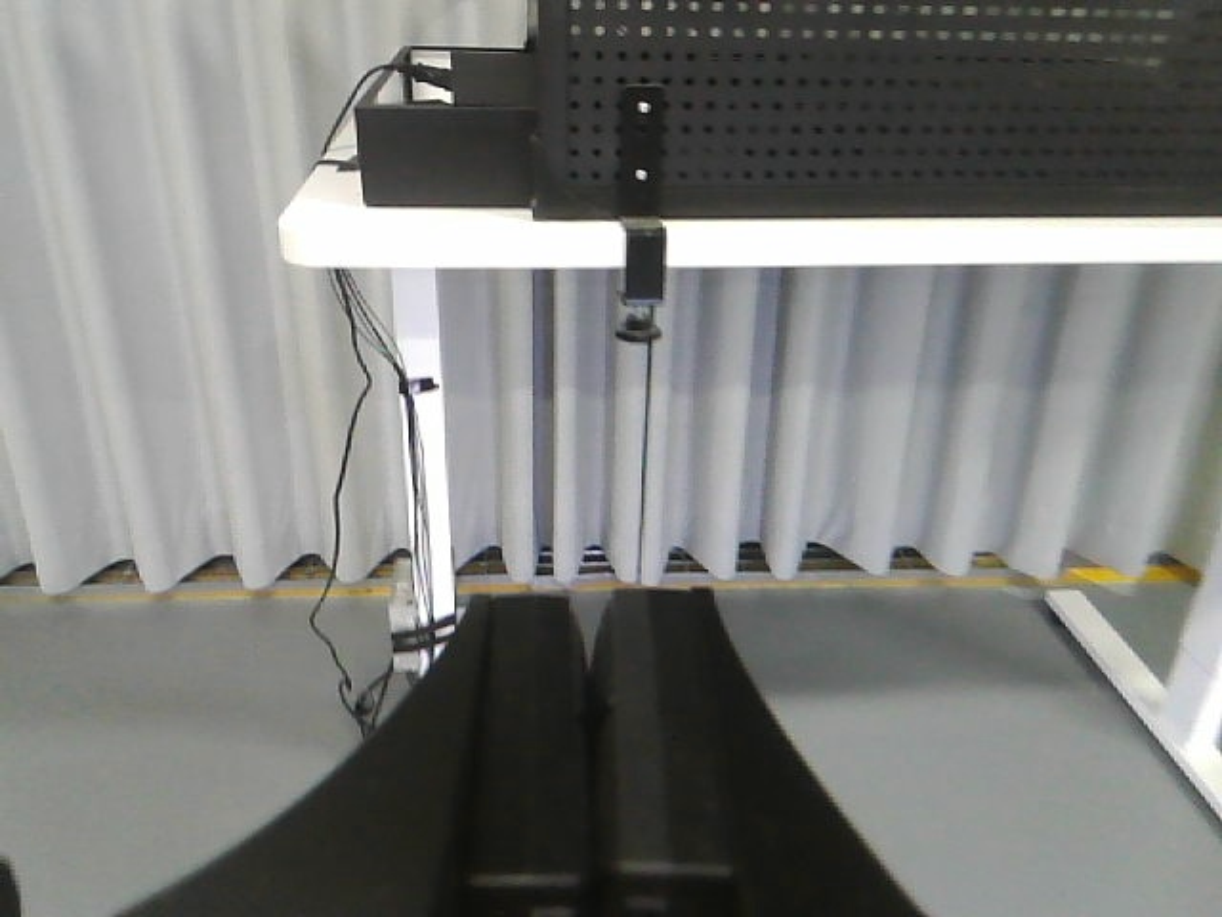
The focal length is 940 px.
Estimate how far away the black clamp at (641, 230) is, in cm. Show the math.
True span ≈ 18.4 cm
Edges: (641, 342), (643, 85)
Apparent span = √((643 − 641)² + (342 − 85)²) = 257 px
Distance from the camera = focal length × true span / apparent span = 940 × 18.4 / 257 = 67.3 cm
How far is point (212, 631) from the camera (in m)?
1.54
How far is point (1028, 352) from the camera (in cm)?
155.2
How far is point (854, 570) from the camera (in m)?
1.71
